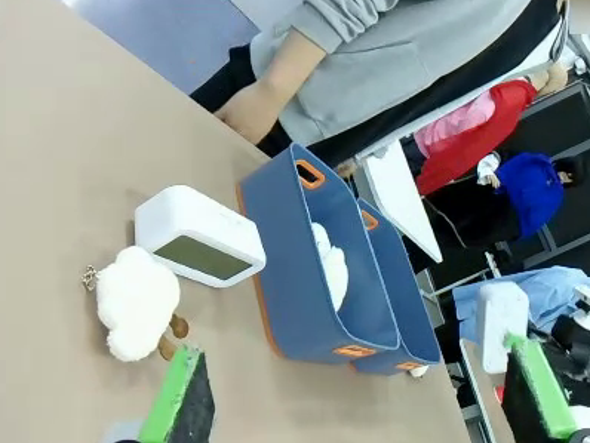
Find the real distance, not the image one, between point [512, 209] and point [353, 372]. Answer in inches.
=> Estimated: 92.7 in.
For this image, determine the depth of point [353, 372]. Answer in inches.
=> Somewhere near 30.7 in.
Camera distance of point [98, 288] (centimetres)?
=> The camera is 40.5 cm from point [98, 288].
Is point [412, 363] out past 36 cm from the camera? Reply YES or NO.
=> YES.
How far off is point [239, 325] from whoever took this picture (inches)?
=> The depth is 23.1 in.
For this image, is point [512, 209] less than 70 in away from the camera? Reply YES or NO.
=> NO.
